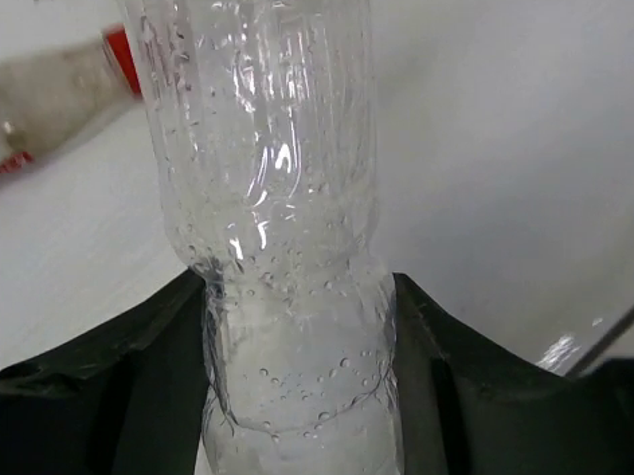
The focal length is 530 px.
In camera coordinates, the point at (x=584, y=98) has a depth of 0.303 metres.
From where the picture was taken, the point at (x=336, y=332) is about 0.157 metres away.
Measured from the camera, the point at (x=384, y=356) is 0.159 metres away.
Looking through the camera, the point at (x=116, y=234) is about 0.301 metres away.
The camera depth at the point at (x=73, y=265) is 0.300 metres.
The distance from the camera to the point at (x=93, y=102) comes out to 0.302 metres.
